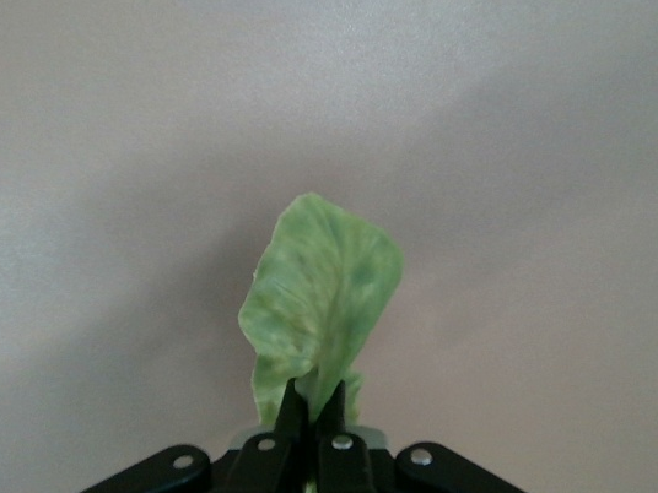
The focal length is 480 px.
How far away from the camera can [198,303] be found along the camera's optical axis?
26.3 cm

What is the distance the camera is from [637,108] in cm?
24.2

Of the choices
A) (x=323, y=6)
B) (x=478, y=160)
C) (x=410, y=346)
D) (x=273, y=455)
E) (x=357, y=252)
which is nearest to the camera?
(x=273, y=455)

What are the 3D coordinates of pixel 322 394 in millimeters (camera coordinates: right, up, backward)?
(-2, -46, -149)

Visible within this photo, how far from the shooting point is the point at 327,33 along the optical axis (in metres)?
0.229

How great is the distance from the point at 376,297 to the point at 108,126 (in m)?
0.169

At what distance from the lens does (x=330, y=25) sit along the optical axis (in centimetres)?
22.8

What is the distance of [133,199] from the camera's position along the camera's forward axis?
24.8cm

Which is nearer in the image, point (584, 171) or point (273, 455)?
point (273, 455)

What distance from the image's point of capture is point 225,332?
0.880ft

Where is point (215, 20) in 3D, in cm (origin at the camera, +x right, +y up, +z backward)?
(-5.5, 10.9, -22.6)

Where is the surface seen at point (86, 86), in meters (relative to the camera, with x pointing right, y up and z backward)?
(-0.118, 0.078, -0.233)

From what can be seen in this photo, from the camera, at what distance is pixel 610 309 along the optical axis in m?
0.272

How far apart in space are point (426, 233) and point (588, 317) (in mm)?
111

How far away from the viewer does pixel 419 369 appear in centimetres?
27.8

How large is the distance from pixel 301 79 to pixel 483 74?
92 mm

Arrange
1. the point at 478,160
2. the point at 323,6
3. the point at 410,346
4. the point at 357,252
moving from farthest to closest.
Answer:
the point at 410,346, the point at 478,160, the point at 323,6, the point at 357,252

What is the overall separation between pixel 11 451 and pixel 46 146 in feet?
0.586

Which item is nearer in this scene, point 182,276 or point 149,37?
point 149,37

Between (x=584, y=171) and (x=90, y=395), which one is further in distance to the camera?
(x=90, y=395)

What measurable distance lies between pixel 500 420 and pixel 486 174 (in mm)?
151

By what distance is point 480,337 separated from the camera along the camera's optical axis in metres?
0.274

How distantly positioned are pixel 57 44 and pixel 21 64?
20 mm
